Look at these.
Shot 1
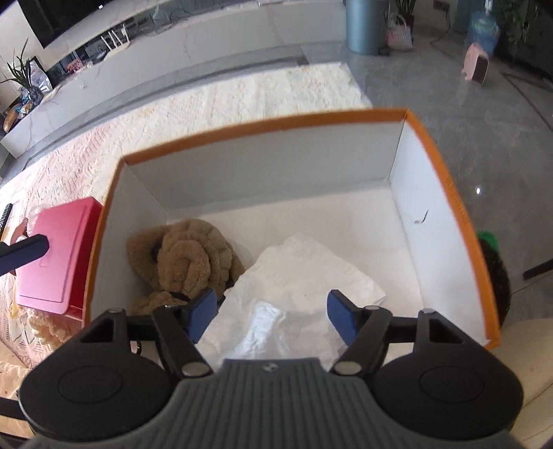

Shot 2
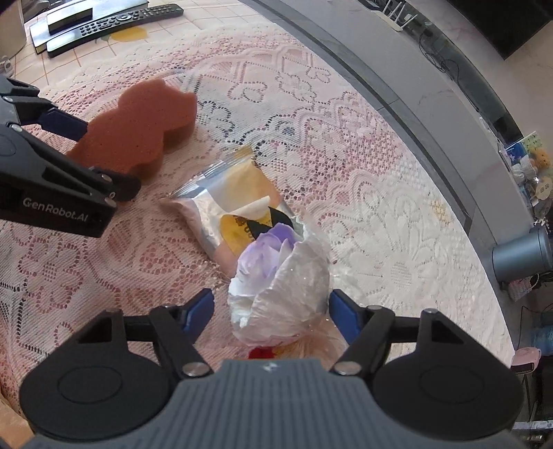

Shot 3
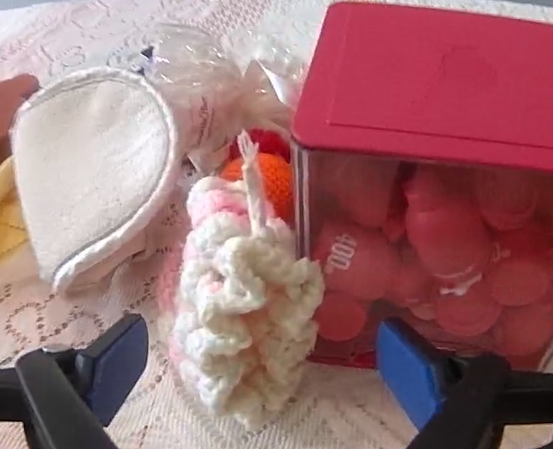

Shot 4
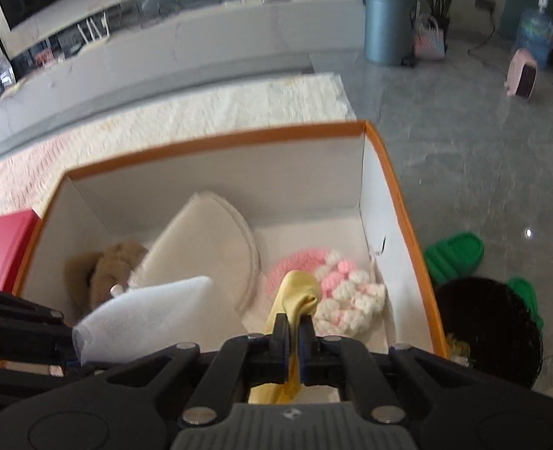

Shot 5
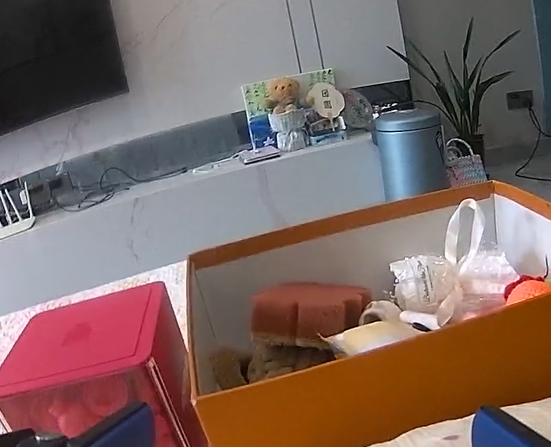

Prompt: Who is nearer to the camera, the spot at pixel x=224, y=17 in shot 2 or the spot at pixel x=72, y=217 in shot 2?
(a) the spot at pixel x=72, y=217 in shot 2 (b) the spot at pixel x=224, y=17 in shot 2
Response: (a)

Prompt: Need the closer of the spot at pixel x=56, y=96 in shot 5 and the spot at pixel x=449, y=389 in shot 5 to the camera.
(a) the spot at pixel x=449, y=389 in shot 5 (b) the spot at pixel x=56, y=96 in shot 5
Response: (a)

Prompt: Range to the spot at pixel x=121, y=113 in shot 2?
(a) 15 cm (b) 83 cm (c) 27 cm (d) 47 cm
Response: (a)

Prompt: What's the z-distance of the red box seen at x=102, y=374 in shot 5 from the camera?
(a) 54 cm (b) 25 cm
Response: (b)

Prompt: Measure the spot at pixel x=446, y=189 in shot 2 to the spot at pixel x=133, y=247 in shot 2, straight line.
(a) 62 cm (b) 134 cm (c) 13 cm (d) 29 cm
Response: (b)

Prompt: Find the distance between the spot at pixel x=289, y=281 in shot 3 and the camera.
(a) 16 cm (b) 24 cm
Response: (a)

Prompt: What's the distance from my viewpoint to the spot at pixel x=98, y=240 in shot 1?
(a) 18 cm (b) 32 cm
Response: (a)

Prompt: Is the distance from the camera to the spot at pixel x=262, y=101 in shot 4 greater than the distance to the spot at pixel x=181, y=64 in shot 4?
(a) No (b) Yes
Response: (a)

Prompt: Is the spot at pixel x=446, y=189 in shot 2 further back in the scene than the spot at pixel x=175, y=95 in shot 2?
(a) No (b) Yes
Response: (b)

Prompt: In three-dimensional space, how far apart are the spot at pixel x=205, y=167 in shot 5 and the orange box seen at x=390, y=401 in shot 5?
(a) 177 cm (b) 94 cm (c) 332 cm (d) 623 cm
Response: (a)

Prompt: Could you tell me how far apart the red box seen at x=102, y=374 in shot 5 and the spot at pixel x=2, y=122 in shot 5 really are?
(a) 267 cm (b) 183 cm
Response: (b)

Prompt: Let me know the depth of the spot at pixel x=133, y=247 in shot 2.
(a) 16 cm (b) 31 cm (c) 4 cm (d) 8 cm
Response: (a)

